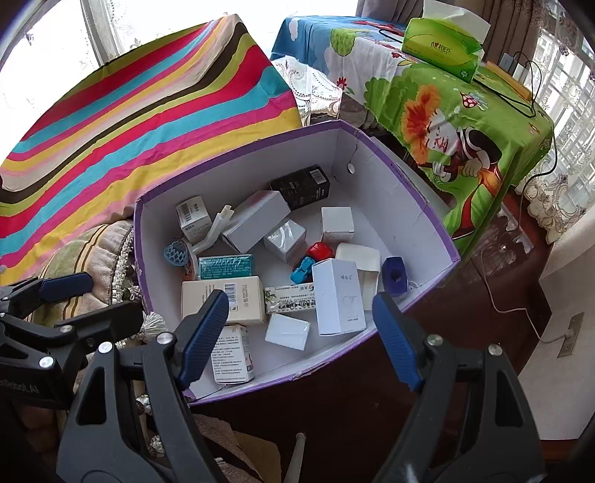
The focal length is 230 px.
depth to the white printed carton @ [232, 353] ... 8.6 in.
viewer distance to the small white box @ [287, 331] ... 9.2 in.
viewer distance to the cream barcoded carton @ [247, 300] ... 9.4 in.
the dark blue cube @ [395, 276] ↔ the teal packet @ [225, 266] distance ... 8.6 in.
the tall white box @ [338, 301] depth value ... 9.1 in.
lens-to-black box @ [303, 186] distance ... 12.9 in.
